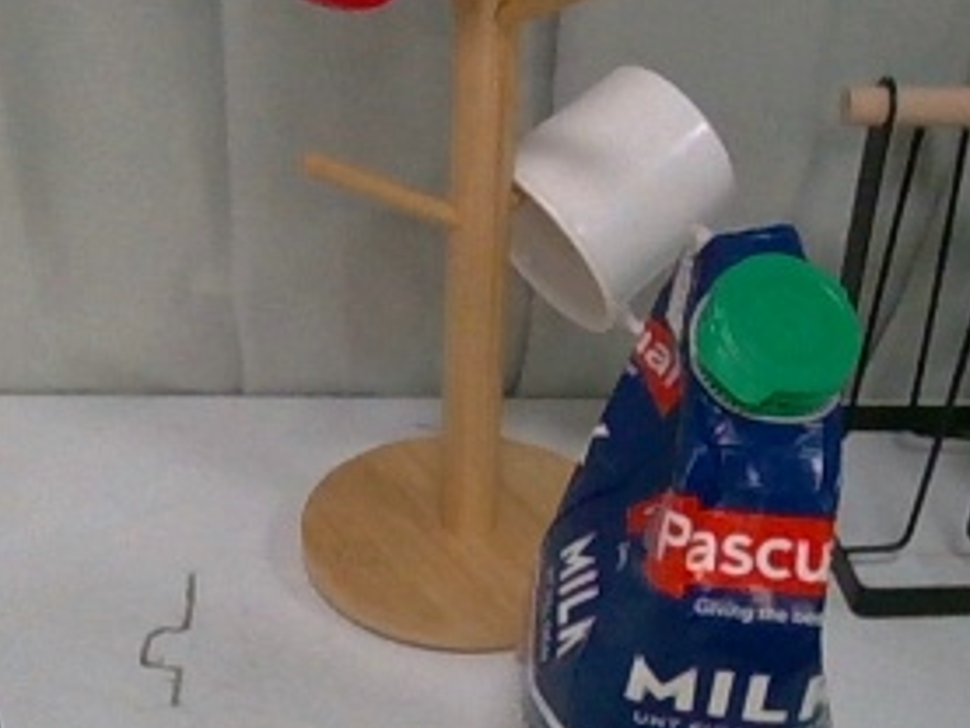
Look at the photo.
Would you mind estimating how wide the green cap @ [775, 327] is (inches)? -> 1.2 inches
